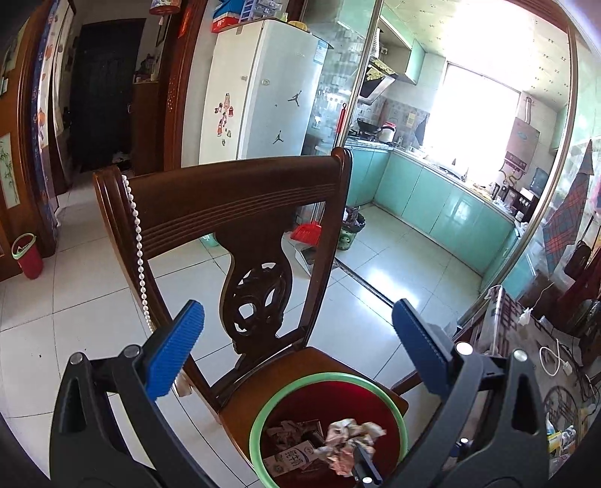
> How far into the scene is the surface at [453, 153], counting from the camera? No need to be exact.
2.3 m.
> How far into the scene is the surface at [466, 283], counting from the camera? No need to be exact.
1.8 m.
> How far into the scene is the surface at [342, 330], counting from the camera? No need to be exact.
1.2 m.
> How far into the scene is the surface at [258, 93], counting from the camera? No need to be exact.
1.0 m.
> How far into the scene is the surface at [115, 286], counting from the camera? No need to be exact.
1.0 m.
